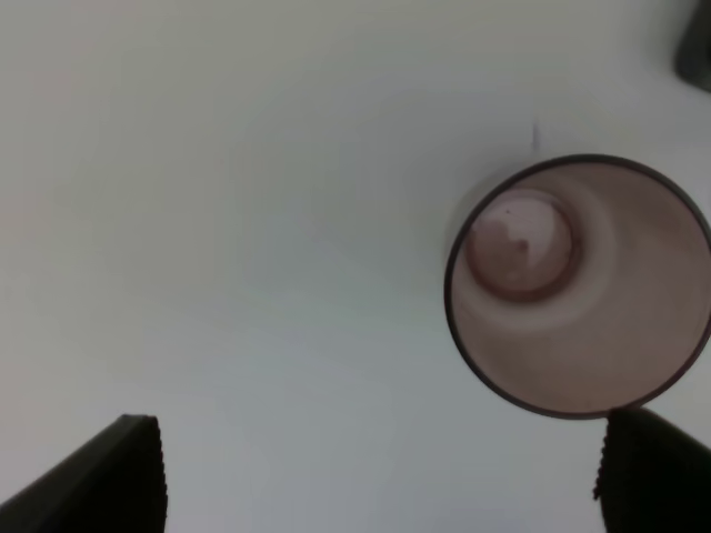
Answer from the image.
Operator: Checking: how far is the spot at pixel x=204, y=504 from the spot at pixel x=134, y=233 in mm? Use a full sentence.
Robot: The vector from the spot at pixel x=204, y=504 to the spot at pixel x=134, y=233 has a length of 120 mm.
Operator: How far is the spot at pixel x=34, y=351 to the spot at pixel x=251, y=365 in mm? Use a full sentence.
Robot: As the crow flies, the spot at pixel x=34, y=351 to the spot at pixel x=251, y=365 is 93 mm.
Operator: How far away from the viewer does the spot at pixel x=34, y=351 sit in mm? Use a full sentence.
Robot: The spot at pixel x=34, y=351 has a depth from the camera of 289 mm.
Operator: The spot at pixel x=398, y=351 is how far from the camera in mm? Use a full sentence.
Robot: The spot at pixel x=398, y=351 lies at roughly 276 mm from the camera.
Operator: Report the depth value at the spot at pixel x=204, y=504. Give it in mm. Use a full sentence.
Robot: Seen from the camera, the spot at pixel x=204, y=504 lies at a depth of 292 mm.
Operator: Quick one: depth of the spot at pixel x=134, y=233 in mm? Use a full sentence.
Robot: The camera is separated from the spot at pixel x=134, y=233 by 279 mm.
